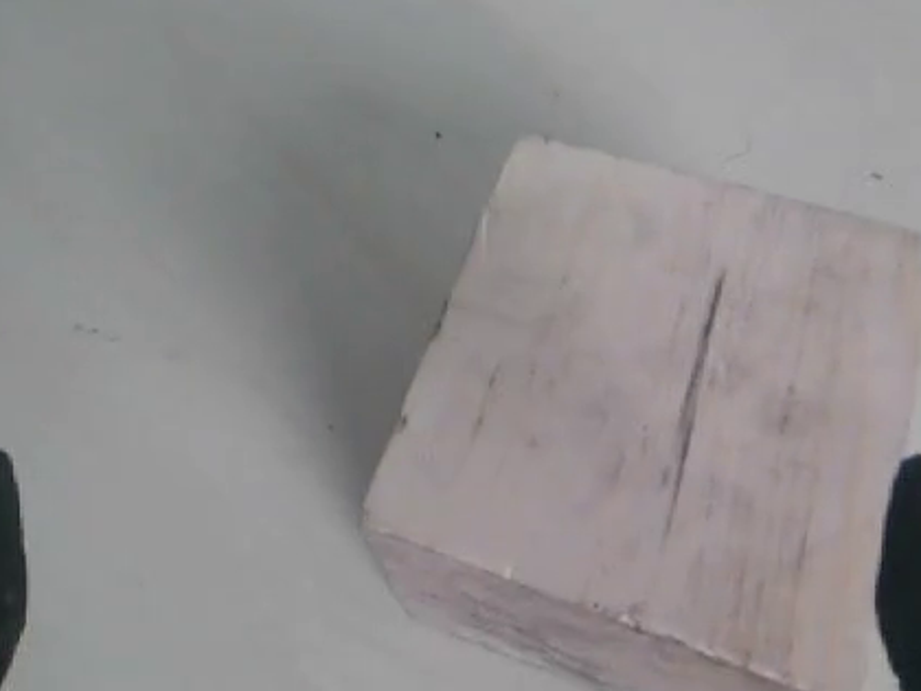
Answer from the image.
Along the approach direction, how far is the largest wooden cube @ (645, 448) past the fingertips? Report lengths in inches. Around 1.5 in
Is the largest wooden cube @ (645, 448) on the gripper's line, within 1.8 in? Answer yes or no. Yes
